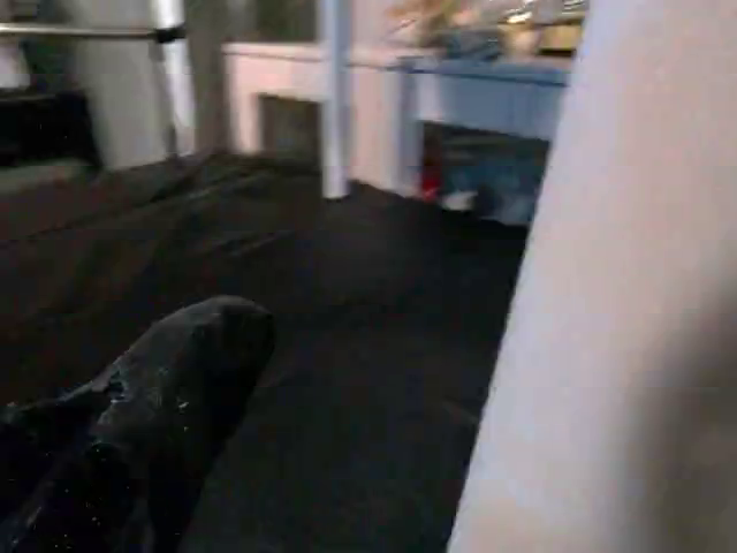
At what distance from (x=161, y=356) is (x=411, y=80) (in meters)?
0.66

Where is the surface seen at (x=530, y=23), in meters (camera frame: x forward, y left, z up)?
(0.732, -0.261, 0.426)

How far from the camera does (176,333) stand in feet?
0.27

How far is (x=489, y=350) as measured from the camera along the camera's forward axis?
33.4cm

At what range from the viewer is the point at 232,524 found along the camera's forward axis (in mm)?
212

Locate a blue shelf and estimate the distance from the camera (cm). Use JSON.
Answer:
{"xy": [496, 97], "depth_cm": 58.8}

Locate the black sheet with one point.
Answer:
(334, 347)

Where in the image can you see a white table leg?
(609, 300)

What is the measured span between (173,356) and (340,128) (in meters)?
0.56

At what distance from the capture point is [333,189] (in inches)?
24.92

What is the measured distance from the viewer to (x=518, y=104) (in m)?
0.57

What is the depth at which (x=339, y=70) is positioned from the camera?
1.848ft

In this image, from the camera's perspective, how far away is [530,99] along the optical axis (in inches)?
22.20

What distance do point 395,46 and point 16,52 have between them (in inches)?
41.25

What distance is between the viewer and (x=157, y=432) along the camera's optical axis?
69 mm

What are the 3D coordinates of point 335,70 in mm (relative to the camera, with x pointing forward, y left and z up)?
(562, 42, 266)
